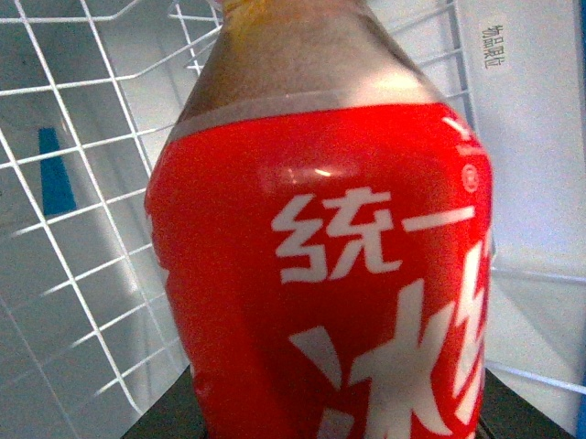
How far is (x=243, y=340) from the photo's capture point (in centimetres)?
6.2

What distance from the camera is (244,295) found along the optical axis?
60mm

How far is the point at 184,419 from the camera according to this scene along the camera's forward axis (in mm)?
65

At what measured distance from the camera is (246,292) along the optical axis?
0.060 m

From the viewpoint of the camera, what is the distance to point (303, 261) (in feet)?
0.191

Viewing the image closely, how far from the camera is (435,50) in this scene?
1.138 feet

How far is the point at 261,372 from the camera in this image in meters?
0.062
